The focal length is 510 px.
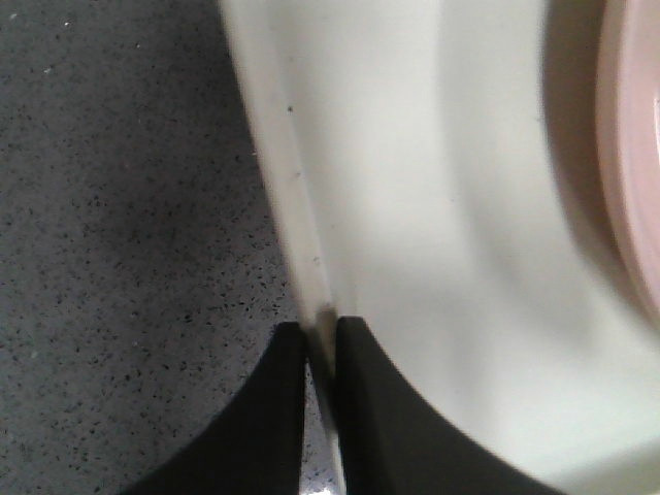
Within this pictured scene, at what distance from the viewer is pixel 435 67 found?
0.129 m

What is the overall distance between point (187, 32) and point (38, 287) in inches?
6.07

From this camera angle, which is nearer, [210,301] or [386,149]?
[386,149]

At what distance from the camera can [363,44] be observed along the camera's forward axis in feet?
0.410

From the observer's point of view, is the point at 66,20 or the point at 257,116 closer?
the point at 257,116

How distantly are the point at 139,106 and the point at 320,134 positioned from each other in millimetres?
181

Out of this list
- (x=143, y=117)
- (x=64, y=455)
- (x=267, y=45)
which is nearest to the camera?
(x=267, y=45)

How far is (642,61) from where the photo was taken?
0.403ft

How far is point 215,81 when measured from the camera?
27.7 centimetres

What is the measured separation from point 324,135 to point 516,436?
9.6 cm

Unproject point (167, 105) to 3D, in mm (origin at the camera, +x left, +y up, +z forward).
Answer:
(81, 64, 274)

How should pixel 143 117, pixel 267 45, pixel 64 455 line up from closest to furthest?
1. pixel 267 45
2. pixel 64 455
3. pixel 143 117

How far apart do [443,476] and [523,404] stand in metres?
0.088

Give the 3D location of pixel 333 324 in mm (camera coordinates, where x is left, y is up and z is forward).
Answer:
(-3, -24, 124)

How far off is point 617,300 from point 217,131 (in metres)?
0.203

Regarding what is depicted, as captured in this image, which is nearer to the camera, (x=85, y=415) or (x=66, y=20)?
(x=85, y=415)

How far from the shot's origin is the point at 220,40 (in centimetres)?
28.1

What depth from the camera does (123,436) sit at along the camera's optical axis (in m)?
0.242

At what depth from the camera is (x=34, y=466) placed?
0.236 m

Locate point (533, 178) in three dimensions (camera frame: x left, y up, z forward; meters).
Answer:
(-0.057, 0.012, 0.136)

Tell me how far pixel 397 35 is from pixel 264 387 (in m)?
0.089

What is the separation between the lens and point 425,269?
0.132 metres

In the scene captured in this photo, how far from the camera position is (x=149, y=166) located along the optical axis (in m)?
0.268
